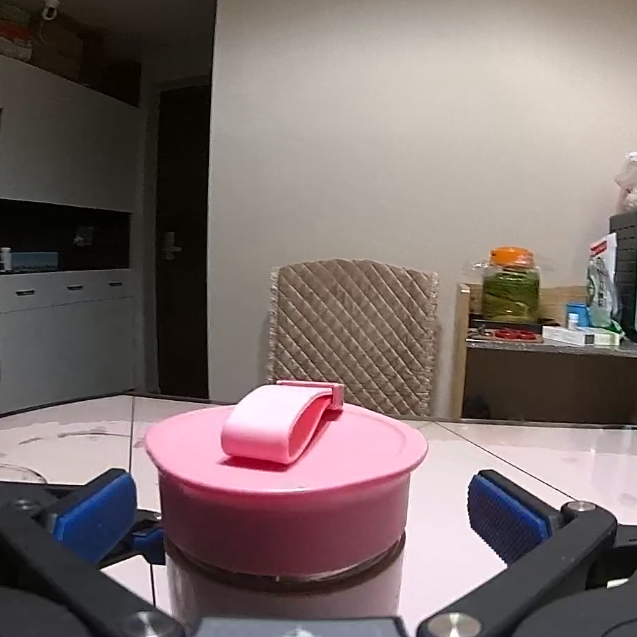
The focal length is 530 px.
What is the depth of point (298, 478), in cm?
13.7
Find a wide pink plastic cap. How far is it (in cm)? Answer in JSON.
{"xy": [292, 481], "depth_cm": 13.5}
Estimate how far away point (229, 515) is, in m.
0.133
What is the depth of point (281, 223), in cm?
150.0
